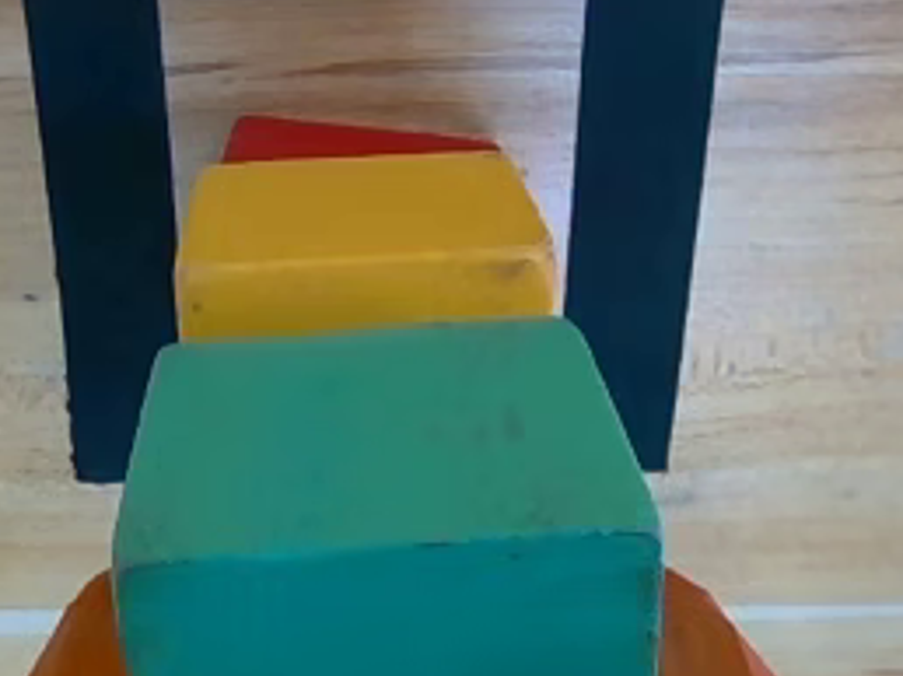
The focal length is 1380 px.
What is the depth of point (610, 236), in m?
0.22
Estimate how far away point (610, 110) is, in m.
0.21
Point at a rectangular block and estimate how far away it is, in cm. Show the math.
Location: (390, 534)
Edge pixels: (122, 645), (657, 614)
Size in pixels = sqrt((657 - 122)**2 + (645 - 614)**2) = 536 px
Real size ~ 4.2 cm
Depth = focal length * real size / size in pixels = 1380 * 4.2 / 536 = 10.8 cm
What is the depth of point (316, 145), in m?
0.21
